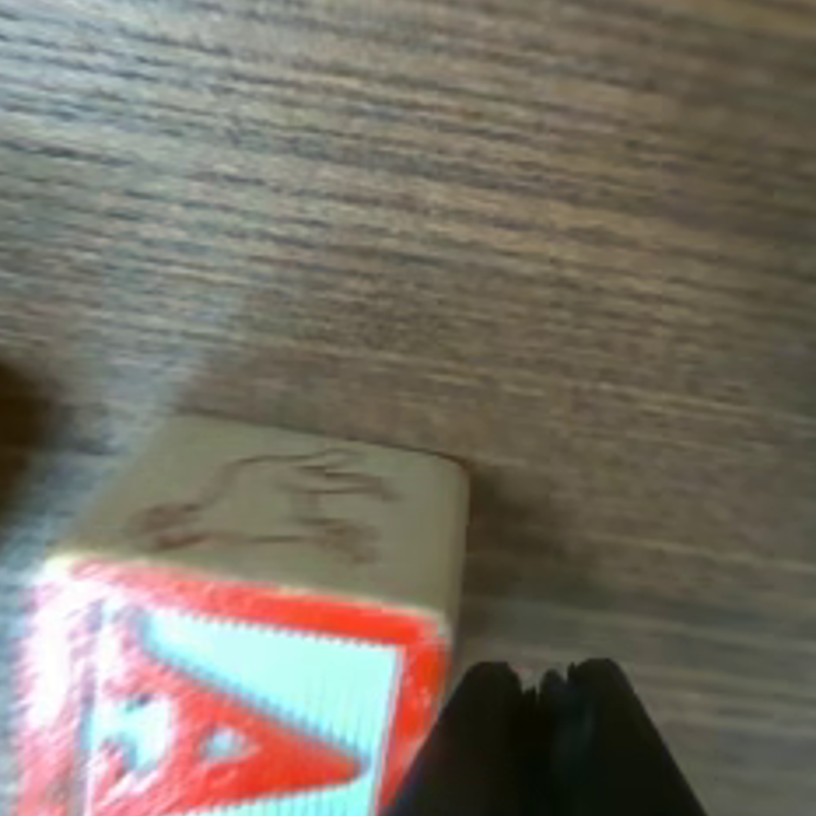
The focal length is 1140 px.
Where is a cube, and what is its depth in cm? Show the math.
Pixel: (243, 597)
Endpoints: (22, 642), (433, 710)
Span in pixels = √((433 - 22)² + (710 - 642)²) = 417 px
Physical span ≈ 3.0 cm
Distance = focal length · physical span / span in pixels = 1140 · 3.0 / 417 = 8.2 cm
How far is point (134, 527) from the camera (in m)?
0.086
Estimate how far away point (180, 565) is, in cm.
8.2
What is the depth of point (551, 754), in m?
0.078
